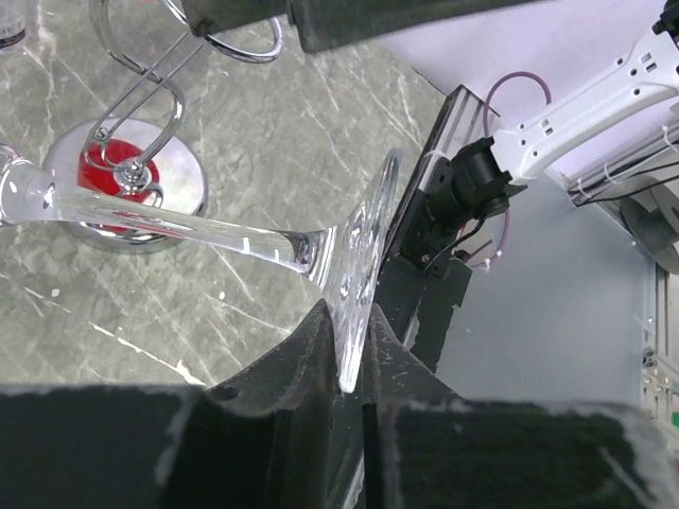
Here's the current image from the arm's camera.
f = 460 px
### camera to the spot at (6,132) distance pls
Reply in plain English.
I'd say 44.7 cm.

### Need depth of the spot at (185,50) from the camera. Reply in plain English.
Maybe 56.8 cm.

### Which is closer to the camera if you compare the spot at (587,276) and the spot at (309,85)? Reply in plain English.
The nearer one is the spot at (309,85).

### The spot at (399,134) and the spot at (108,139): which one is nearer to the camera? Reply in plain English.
It looks like the spot at (108,139) is nearer.

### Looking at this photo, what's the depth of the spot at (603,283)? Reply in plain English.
Looks like 78.5 cm.

